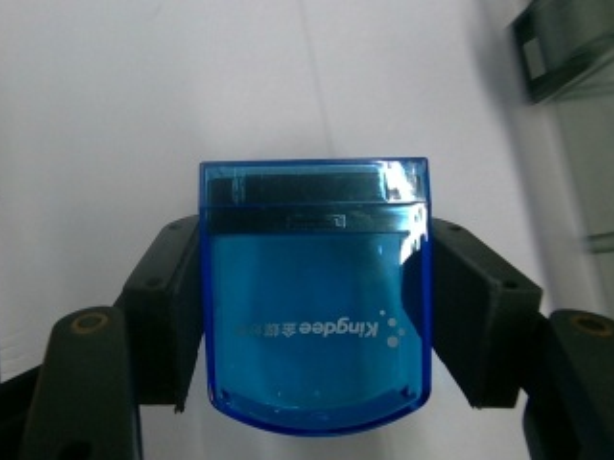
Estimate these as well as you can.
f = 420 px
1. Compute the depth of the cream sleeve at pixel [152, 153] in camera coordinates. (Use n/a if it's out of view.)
n/a
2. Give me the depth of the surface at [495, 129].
13.9 centimeters.
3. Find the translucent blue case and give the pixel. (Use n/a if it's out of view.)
[313, 296]
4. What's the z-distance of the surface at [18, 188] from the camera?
12.5 centimeters.
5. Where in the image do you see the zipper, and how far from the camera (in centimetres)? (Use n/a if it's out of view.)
n/a
